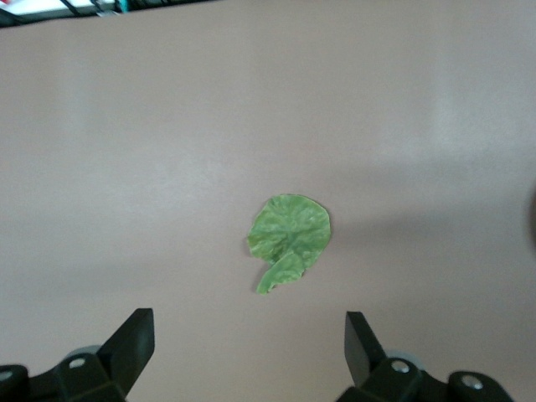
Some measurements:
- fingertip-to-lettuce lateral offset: right: 3.5cm
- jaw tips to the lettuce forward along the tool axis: 28.0cm
